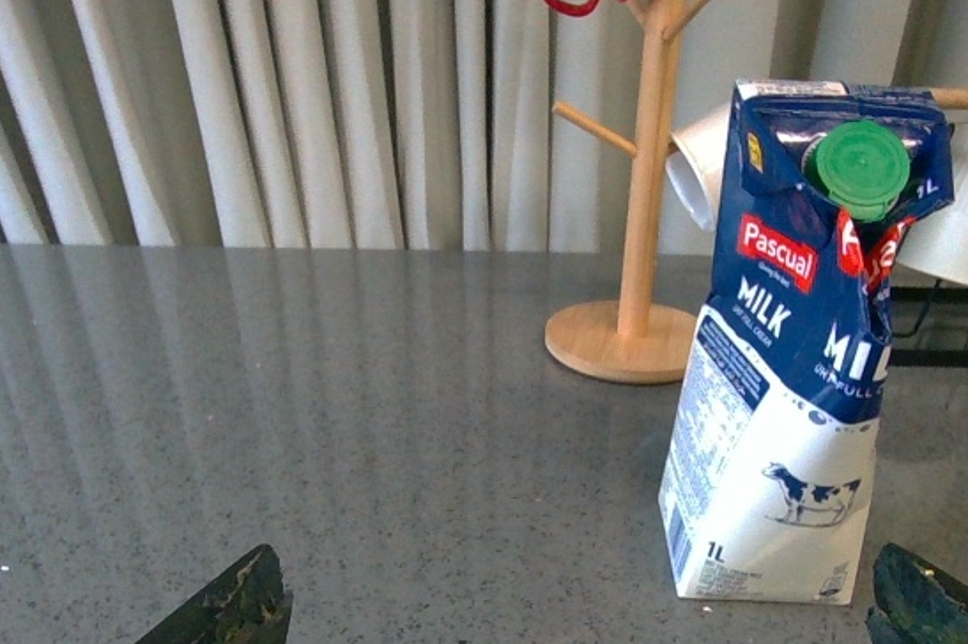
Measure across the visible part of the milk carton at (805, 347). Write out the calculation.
True size: about 19.9 cm
Opposite edges: (759, 599), (853, 87)
Size in the image = sqrt((853 - 759)^2 + (599 - 87)^2) = 521 px
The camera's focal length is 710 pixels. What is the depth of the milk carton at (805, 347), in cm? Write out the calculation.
Depth = focal length * true size / size in the image = 710 * 19.9 / 521 = 27.1 cm
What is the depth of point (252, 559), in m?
0.090
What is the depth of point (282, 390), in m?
0.464
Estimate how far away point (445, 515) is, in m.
0.353
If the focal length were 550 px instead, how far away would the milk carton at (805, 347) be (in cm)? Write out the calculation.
Depth = focal length * true size / size in the image = 550 * 19.9 / 521 = 21.0 cm
